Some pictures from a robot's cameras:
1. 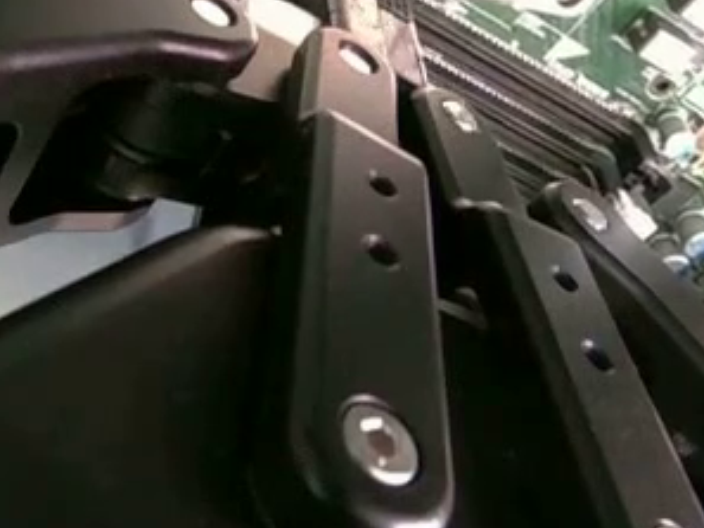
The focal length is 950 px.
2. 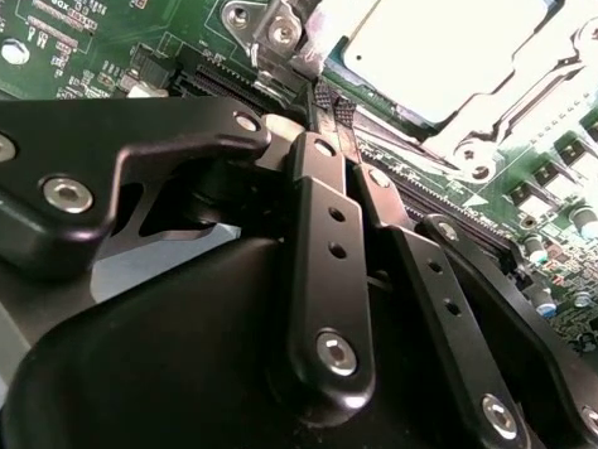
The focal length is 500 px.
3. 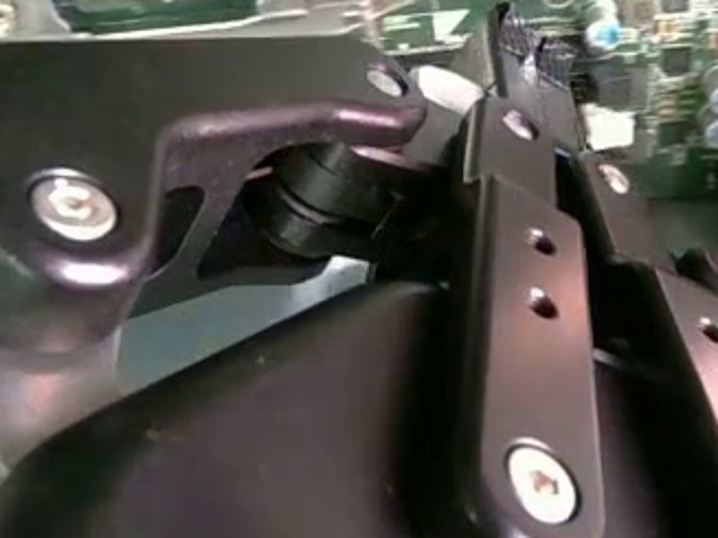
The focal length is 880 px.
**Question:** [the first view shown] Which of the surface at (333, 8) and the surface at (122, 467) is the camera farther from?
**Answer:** It would be the surface at (333, 8).

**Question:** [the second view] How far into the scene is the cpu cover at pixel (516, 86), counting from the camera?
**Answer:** Depth: 146 mm.

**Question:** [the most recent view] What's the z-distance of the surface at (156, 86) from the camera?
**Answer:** Depth: 94 mm.

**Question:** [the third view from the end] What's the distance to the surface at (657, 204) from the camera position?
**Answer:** It's about 201 mm away.

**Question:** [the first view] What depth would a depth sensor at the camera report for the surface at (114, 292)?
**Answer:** It's 80 mm away.

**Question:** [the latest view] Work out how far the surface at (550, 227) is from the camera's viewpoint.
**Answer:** About 102 mm from the camera.

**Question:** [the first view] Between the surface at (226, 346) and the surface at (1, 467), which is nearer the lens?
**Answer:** The surface at (1, 467) is nearer.

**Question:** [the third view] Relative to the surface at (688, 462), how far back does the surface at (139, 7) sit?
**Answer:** Roughly 97 mm.

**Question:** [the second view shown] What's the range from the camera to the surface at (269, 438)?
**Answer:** The surface at (269, 438) sits about 64 mm away.

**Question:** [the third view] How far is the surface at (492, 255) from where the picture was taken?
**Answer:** That's 92 mm.

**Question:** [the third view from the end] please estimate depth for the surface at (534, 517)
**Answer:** I'd estimate 86 mm.

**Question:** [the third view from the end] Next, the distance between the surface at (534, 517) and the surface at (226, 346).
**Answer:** Around 31 mm, point to point.

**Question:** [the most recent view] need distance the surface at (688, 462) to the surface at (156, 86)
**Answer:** About 67 mm.

